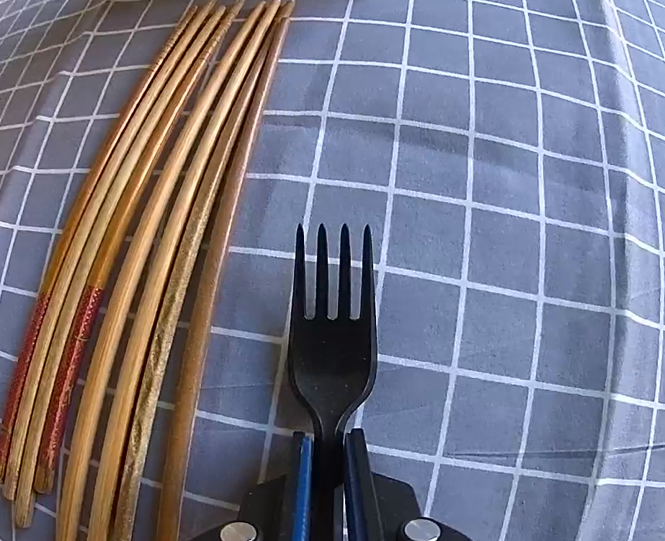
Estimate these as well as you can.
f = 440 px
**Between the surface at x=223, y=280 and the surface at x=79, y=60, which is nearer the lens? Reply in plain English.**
the surface at x=223, y=280

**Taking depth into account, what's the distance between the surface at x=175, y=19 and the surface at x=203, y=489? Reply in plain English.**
~20.5 centimeters

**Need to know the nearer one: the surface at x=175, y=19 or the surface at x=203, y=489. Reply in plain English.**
The surface at x=203, y=489 is in front.

